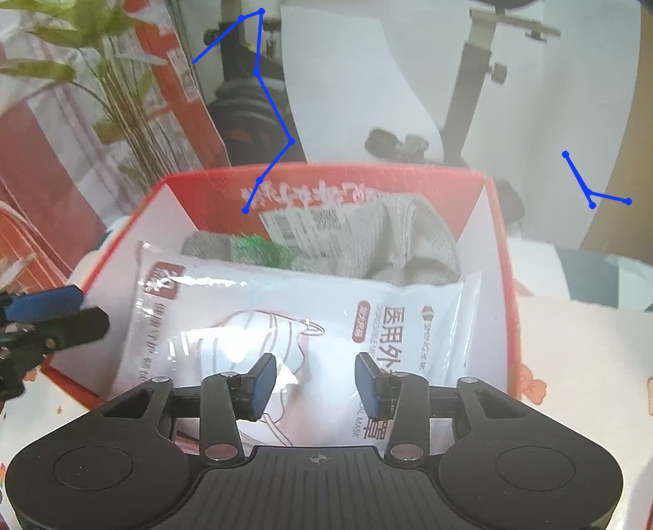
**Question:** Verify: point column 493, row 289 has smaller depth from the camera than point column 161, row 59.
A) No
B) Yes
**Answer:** B

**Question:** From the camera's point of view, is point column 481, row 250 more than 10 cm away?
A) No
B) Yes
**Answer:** B

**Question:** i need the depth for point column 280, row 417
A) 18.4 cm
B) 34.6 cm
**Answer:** A

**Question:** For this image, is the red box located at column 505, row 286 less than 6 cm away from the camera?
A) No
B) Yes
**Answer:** A

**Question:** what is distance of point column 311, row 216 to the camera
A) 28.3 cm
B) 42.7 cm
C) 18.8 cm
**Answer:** A

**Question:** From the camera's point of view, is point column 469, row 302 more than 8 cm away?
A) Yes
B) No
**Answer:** A

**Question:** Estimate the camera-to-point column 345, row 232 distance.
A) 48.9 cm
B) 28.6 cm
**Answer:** B

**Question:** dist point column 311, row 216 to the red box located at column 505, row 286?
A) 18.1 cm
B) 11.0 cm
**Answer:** A

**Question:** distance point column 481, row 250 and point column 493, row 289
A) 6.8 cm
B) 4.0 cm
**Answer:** B

